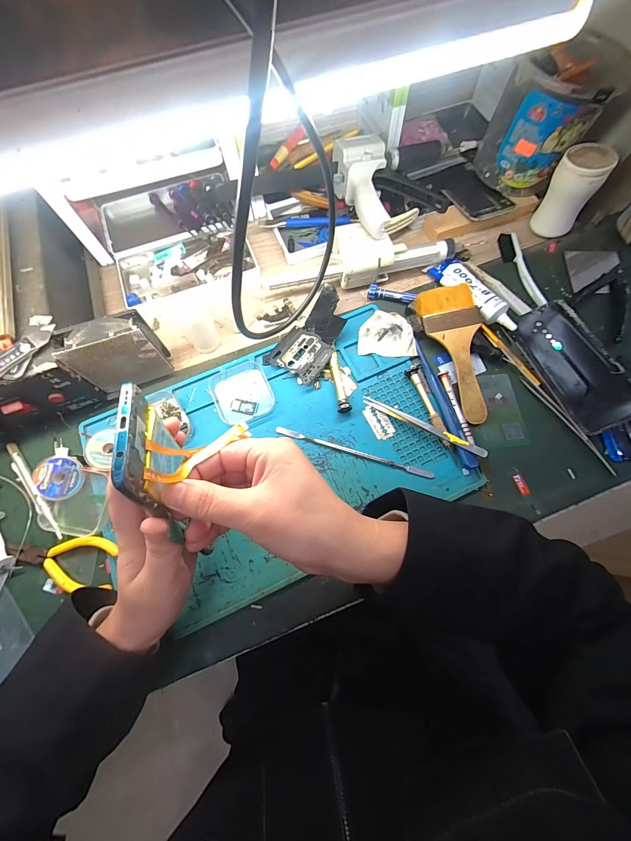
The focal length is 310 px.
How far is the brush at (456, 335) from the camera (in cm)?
35.5
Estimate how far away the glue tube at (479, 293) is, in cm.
37.9
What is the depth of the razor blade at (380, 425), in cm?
34.5
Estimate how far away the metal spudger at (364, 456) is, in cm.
33.3
